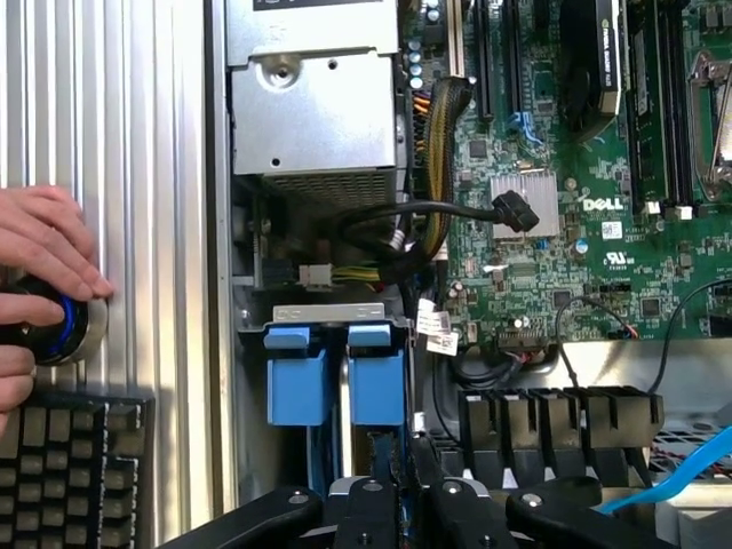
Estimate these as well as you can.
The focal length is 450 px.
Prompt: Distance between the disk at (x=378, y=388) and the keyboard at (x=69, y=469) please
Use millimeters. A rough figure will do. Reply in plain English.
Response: Straight-line distance, the disk at (x=378, y=388) to the keyboard at (x=69, y=469): 263 mm.

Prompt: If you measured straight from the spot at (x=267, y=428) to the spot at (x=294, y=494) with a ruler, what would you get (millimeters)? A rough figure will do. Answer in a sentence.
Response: In the real scene, the spot at (x=267, y=428) and the spot at (x=294, y=494) are separated by 108 mm, point to point.

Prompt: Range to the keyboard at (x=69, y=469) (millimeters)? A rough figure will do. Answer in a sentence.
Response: Seen from the camera, the keyboard at (x=69, y=469) lies at a depth of 307 mm.

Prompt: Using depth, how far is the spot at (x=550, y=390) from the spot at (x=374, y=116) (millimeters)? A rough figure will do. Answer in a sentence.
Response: The 3D distance between the spot at (x=550, y=390) and the spot at (x=374, y=116) comes to 179 mm.

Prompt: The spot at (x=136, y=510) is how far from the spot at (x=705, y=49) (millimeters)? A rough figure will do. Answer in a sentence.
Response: The Euclidean distance from the spot at (x=705, y=49) to the spot at (x=136, y=510) measures 507 mm.

